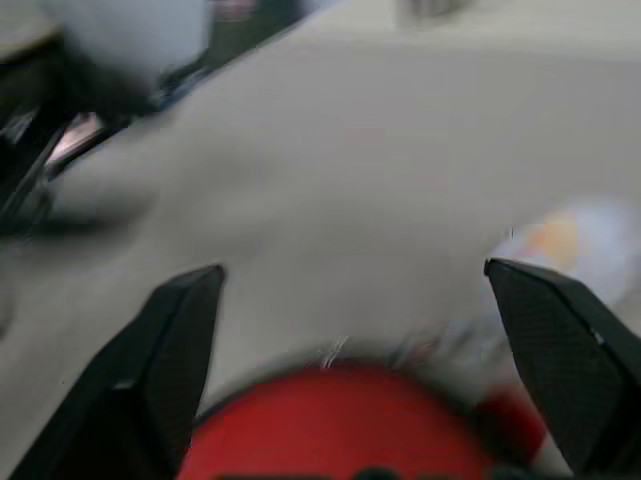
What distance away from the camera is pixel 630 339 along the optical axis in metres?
0.065

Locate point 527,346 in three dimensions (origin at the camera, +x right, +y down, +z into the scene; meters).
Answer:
(0.046, 0.023, 0.085)

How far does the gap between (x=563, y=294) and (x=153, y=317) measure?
7.7cm

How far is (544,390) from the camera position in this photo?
7.8cm

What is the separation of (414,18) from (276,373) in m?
0.505

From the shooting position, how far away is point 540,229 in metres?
0.225

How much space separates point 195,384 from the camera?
79 mm

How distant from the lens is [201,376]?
8.2 centimetres

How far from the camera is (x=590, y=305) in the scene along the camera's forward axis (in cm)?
7.2

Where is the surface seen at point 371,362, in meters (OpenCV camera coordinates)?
(0.028, 0.061, 0.197)

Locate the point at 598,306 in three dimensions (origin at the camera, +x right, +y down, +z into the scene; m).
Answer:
(0.052, 0.012, 0.072)

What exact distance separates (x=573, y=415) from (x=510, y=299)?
0.095 ft

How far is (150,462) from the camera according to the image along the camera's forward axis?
0.216 feet

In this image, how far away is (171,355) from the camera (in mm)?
68

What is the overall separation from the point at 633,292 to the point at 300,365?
0.164 m

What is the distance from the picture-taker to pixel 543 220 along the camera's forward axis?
0.229m

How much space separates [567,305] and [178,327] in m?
0.071
